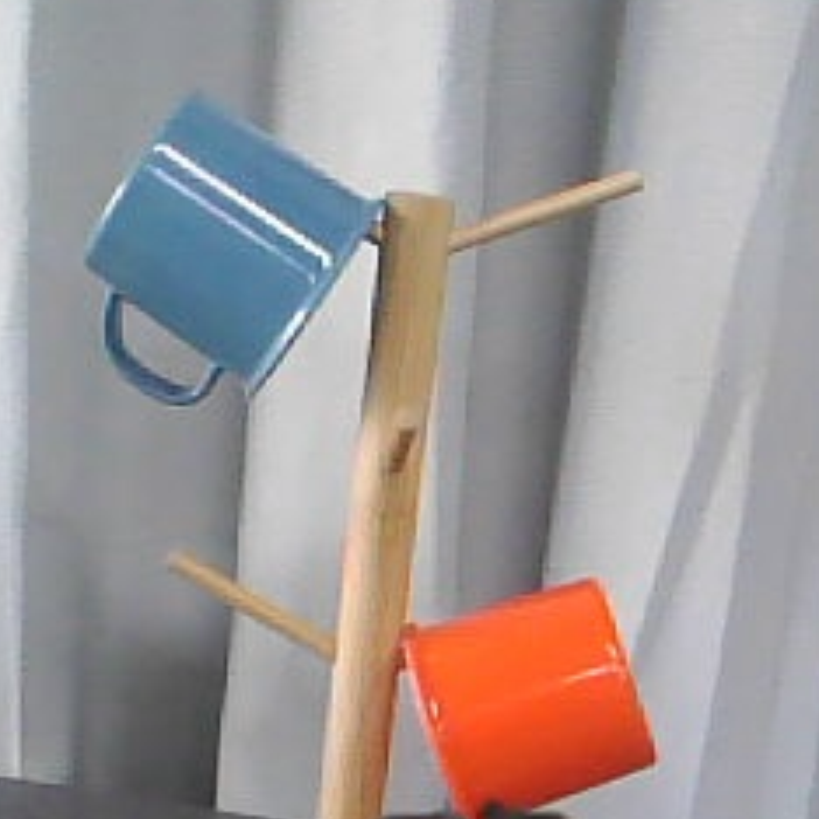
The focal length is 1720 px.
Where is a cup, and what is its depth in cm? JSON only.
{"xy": [222, 232], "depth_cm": 50.6}
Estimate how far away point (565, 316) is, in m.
0.718
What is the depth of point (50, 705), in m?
0.768
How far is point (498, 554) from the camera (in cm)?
74.4
